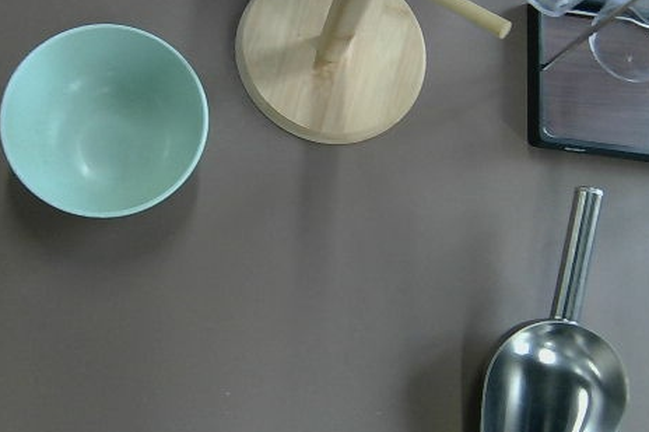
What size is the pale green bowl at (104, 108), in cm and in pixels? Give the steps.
Actual size ≈ 13.3 cm
Opposite edges: (32, 191), (173, 50)
Size in the image = √((173 - 32)² + (191 - 50)²) = 199 px
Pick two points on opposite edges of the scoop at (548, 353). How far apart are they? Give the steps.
Actual size ≈ 7.8 cm
Opposite edges: (496, 352), (618, 355)
Size in the image = √((618 - 496)² + (355 - 352)²) = 122 px
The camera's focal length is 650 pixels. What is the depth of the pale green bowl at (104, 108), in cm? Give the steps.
Depth = focal length × actual size / size in the image = 650 × 13.3 / 199 = 43.4 cm
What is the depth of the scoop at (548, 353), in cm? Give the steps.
Depth = focal length × actual size / size in the image = 650 × 7.8 / 122 = 41.6 cm
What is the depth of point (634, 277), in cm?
49.3
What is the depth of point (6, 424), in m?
0.427
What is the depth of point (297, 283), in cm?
46.9
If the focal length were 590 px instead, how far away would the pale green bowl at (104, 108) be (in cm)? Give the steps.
Depth = focal length × actual size / size in the image = 590 × 13.3 / 199 = 39.4 cm
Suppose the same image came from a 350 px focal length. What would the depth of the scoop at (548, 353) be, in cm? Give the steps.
Depth = focal length × actual size / size in the image = 350 × 7.8 / 122 = 22.4 cm
